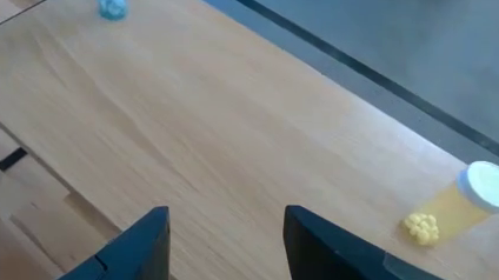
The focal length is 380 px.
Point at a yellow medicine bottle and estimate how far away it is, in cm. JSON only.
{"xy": [484, 192], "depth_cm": 18.2}
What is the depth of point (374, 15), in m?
2.03
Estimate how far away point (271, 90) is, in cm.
28.8
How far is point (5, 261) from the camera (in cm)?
33.9
